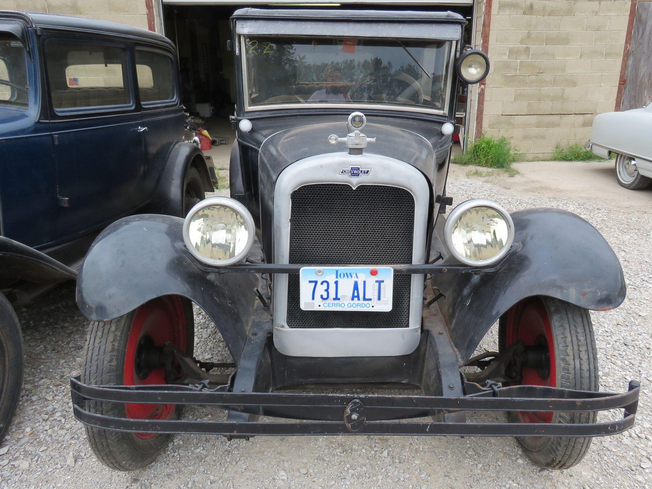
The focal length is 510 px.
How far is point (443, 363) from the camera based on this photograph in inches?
79.4

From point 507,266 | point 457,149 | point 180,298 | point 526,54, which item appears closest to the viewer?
point 507,266

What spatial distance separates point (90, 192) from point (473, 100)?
21.9 feet

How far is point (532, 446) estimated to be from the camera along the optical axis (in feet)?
7.18

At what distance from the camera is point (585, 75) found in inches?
324

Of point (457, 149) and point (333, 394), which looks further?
point (457, 149)

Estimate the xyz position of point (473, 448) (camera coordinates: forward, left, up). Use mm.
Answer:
(2356, -688, -951)

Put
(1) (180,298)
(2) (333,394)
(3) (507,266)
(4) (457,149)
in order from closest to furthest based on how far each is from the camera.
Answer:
(2) (333,394), (3) (507,266), (1) (180,298), (4) (457,149)

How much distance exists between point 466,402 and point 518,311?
34.2 inches

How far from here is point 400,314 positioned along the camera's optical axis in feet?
7.06

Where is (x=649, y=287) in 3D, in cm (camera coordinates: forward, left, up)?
(391, -254, -34)

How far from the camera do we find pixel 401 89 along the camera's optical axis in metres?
2.89

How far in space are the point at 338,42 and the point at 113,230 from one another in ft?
5.21

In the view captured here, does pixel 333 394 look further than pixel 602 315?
No

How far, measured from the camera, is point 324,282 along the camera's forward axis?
78.7 inches

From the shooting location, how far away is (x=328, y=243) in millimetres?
2077

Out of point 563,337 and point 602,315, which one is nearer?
point 563,337

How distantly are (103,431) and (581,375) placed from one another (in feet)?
6.14

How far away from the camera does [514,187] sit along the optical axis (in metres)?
7.03

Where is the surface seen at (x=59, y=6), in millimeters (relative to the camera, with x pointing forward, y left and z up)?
(7492, 3888, 3469)

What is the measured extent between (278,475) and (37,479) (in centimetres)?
103

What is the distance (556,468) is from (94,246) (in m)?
2.12

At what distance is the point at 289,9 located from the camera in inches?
113
